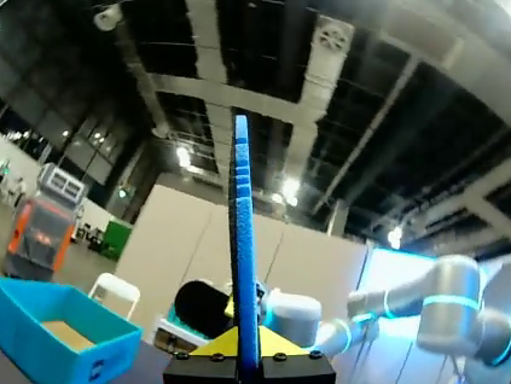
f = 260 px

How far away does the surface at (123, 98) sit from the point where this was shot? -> roughly 26.7 ft
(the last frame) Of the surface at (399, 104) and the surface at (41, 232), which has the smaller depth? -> the surface at (41, 232)
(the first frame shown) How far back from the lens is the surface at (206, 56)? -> roughly 18.9 ft
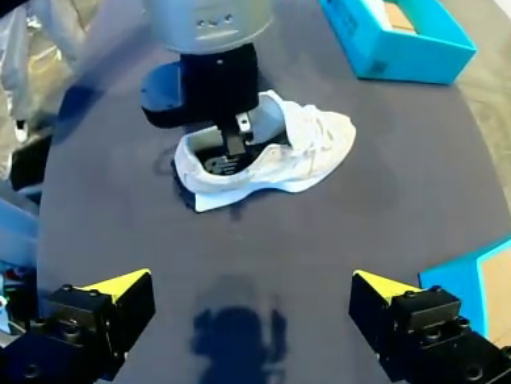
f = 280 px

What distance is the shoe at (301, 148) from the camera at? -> roughly 1.2 ft
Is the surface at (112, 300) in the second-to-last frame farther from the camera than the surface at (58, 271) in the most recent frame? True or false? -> true
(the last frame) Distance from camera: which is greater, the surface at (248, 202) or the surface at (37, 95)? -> the surface at (37, 95)
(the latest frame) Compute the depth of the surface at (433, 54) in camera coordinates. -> roughly 1.5 ft
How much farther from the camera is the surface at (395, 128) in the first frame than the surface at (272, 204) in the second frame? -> 17.6 ft
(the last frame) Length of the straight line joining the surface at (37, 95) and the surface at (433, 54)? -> roughly 7.0 ft
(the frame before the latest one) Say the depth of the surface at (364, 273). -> roughly 6.5 ft
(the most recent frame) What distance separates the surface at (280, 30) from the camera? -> roughly 1.9 ft
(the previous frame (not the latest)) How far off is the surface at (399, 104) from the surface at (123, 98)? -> roughly 28.9 ft
